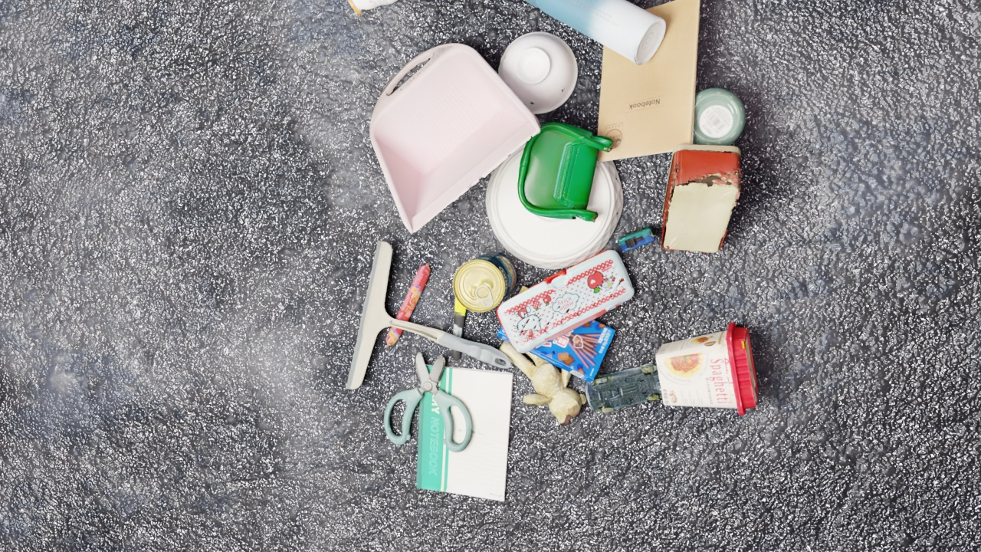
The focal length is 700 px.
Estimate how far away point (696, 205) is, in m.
0.897
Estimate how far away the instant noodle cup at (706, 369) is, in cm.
100.0
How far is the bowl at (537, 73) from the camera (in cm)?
101.2
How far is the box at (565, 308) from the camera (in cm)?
102.0
